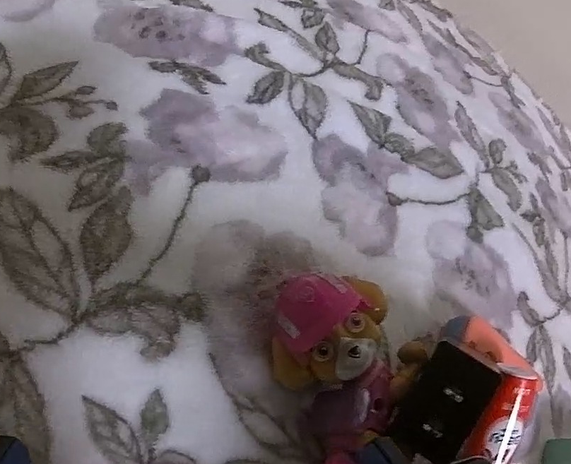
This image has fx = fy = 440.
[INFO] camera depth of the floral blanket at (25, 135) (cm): 15
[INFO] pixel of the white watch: can't see any white watch
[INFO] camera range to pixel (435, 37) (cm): 33
